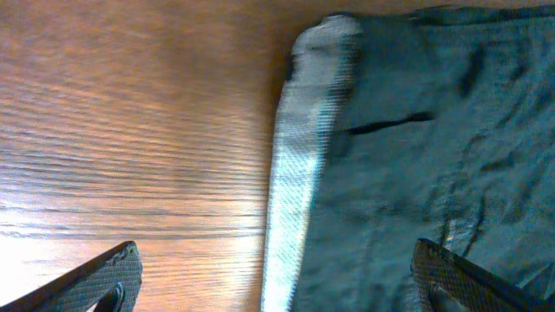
Question: How far should the end effector advance along its axis to be level with the dark cloth at <438, 173>?
1. 0.12 m
2. 0.05 m
3. 0.08 m
4. 0.18 m
Answer: 3.

Question: aim check on the dark cloth at <438, 173>, tolerance 0.04 m
1. No
2. Yes
Answer: 1.

